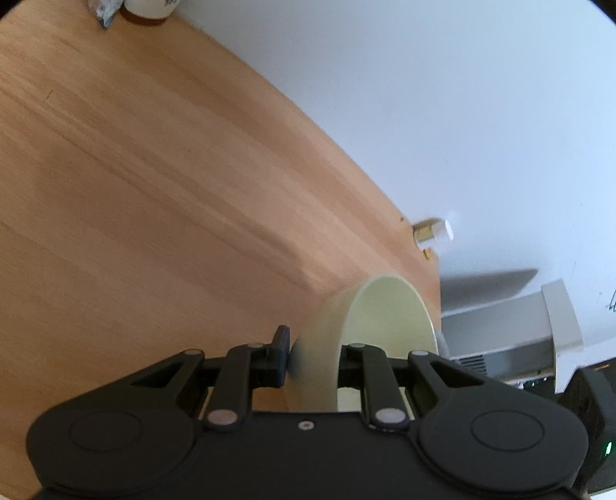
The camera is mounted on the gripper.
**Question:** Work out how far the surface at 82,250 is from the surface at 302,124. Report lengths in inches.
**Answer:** ~13.0 inches

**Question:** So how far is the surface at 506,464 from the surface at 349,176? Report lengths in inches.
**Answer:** About 17.2 inches apart.

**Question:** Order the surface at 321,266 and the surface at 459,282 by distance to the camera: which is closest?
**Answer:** It looks like the surface at 321,266 is nearer.

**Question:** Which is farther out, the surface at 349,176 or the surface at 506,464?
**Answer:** The surface at 349,176 is deeper.

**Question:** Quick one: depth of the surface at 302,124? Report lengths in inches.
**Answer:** Roughly 14.9 inches from the viewpoint.

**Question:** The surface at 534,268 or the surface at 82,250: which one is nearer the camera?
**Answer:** The surface at 82,250, by the look of it.

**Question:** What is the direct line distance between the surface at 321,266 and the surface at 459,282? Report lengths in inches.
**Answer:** Somewhere around 22.8 inches.

